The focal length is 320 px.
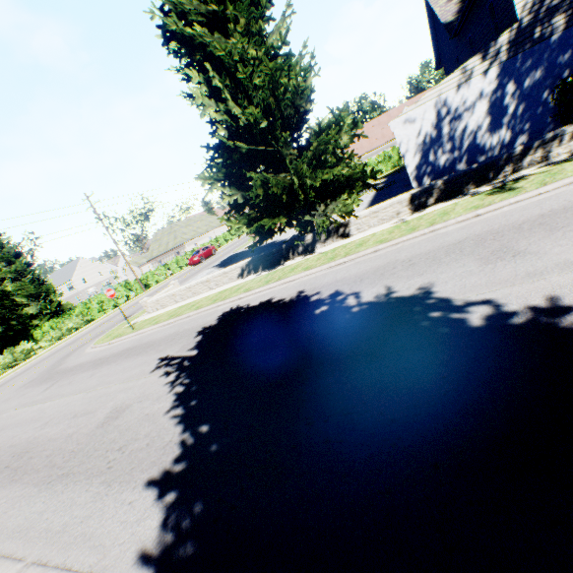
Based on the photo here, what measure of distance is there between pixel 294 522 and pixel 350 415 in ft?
4.11

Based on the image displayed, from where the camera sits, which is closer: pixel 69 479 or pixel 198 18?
pixel 69 479

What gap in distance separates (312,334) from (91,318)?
109 feet

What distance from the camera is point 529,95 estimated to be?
38.5 feet

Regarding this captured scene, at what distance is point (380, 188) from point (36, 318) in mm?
40426

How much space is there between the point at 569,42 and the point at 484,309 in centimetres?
1308

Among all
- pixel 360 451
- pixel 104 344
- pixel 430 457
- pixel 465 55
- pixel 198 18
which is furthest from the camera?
pixel 465 55

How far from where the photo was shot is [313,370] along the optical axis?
4.98 metres

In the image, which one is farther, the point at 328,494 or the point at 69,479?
the point at 69,479

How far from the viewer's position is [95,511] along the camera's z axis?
14.1 feet

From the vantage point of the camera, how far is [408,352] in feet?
14.1

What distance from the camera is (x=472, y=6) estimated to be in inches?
582

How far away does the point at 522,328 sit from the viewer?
147 inches

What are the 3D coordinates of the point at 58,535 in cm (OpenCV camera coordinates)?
(-298, 326, 421)

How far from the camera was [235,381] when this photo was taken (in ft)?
19.2

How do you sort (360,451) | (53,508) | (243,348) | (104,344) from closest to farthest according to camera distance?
1. (360,451)
2. (53,508)
3. (243,348)
4. (104,344)

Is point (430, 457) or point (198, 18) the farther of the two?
point (198, 18)

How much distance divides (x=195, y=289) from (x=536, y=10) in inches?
691

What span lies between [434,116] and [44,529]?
16486 millimetres

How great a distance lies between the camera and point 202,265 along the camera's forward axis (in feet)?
116

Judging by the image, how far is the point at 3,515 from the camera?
5.31m

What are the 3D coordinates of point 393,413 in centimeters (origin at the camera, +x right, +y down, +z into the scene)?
(118, 139, 347)

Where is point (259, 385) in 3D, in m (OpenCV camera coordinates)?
(-0.45, 1.66, 5.33)
